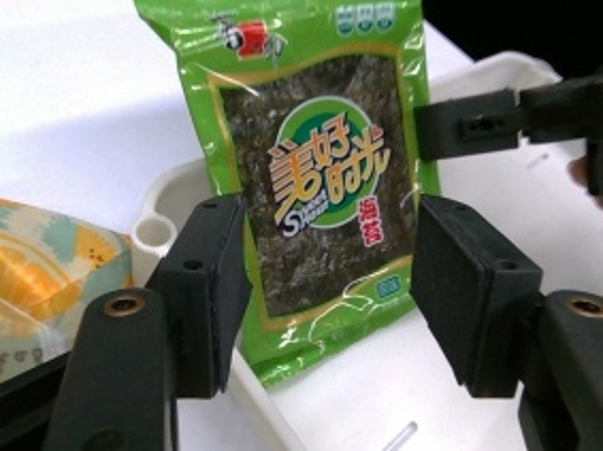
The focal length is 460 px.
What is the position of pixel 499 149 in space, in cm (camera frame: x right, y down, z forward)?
(7.7, -2.9, 18.0)

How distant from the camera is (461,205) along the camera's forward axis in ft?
0.335

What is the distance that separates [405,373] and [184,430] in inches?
3.83

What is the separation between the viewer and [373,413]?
0.190 m

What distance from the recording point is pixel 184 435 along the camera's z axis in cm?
16.7

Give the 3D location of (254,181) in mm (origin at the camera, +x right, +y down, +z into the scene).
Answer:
(-17, -16, 166)

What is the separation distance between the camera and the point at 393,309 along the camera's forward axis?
206mm

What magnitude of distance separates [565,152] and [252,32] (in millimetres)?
279

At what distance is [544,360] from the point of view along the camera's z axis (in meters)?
0.073

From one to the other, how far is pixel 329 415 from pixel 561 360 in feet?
0.440

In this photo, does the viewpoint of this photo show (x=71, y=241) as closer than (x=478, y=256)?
No

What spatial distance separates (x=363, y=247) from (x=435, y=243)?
0.094 meters

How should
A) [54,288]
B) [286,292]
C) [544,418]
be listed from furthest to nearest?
[286,292]
[54,288]
[544,418]

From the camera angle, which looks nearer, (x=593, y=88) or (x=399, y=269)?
(x=593, y=88)

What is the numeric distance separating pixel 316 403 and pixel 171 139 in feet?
0.505

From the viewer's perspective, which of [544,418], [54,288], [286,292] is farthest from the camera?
[286,292]

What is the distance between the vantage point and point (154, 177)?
0.230 metres

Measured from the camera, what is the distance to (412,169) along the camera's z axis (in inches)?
7.72

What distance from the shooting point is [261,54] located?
160mm

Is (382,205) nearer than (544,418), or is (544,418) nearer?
(544,418)

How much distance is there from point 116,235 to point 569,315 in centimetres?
16.5

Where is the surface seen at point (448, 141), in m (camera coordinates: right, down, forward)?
(0.059, -0.034, 0.185)

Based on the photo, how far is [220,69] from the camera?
15.5 centimetres
